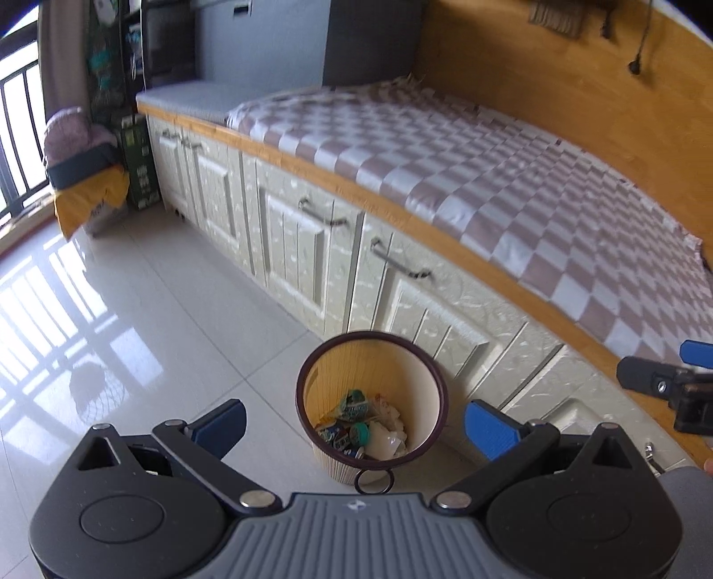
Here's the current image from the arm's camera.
(1) Looking at this photo, would you say pixel (452,162) is nearer to the camera than the green box @ (142,174)?
[A] Yes [B] No
Solution: [A] Yes
(2) Depth to pixel (532,74), please.
[A] 40.9 centimeters [B] 57.3 centimeters
Solution: [B] 57.3 centimeters
(3) is pixel (538,205) behind the round bin @ (427,392) depth-wise
[A] No [B] Yes
Solution: [A] No
(4) Please tell me the depth of pixel (346,425) as seen from the camera.
[A] 283.5 centimeters [B] 137.0 centimeters [C] 586.4 centimeters [D] 66.3 centimeters
Solution: [D] 66.3 centimeters
(5) I need to know which is nearer the camera, pixel (358,192) or pixel (239,412).
[A] pixel (239,412) [B] pixel (358,192)
Solution: [A] pixel (239,412)
(6) Find the distance between pixel (422,51) and the camera.
[A] 33.7 centimeters [B] 7.5 centimeters [C] 71.3 centimeters [D] 15.9 centimeters
Solution: [C] 71.3 centimeters
(7) Could you work out the distance between pixel (538,205) and the green box @ (142,174)?
[A] 101.3 centimeters [B] 144.7 centimeters [C] 206.7 centimeters
Solution: [B] 144.7 centimeters
